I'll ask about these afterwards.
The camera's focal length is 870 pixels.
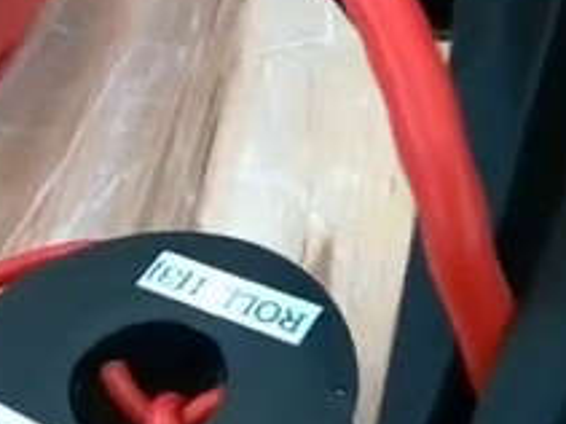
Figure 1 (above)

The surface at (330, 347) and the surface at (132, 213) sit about nine centimetres from each other.
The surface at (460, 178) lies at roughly six centimetres from the camera.
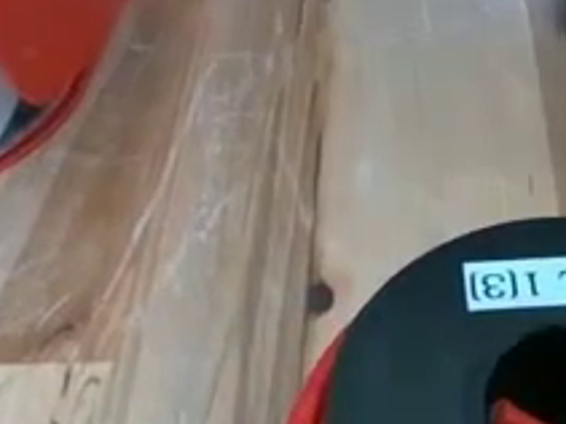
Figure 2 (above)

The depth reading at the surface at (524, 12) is twenty-three centimetres.
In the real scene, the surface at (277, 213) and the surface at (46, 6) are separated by seven centimetres, point to point.
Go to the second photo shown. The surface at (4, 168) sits twenty-one centimetres from the camera.
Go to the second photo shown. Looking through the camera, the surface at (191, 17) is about twenty-four centimetres away.
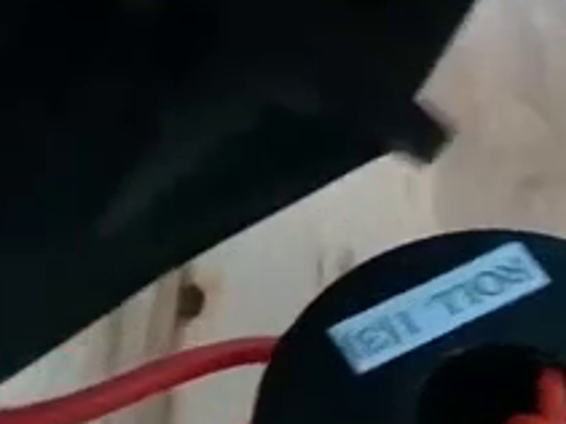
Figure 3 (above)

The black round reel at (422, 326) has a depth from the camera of twelve centimetres.
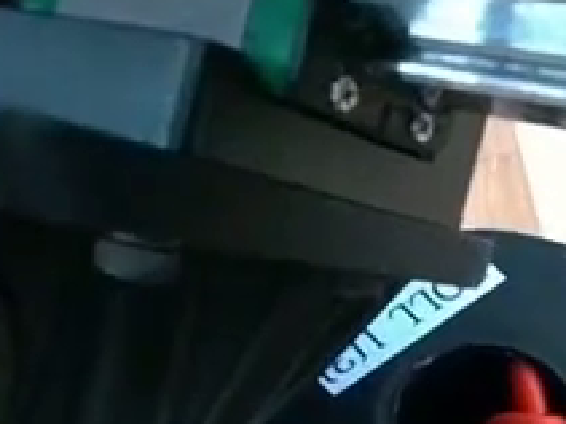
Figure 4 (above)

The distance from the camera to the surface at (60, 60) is seven centimetres.
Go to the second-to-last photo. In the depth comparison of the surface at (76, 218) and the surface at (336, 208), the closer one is the surface at (76, 218).
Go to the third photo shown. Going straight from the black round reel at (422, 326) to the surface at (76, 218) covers four centimetres.
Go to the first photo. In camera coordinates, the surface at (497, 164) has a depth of seven centimetres.
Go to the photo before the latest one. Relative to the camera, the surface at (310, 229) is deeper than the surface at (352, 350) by four centimetres.
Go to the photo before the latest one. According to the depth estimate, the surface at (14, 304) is ten centimetres from the camera.
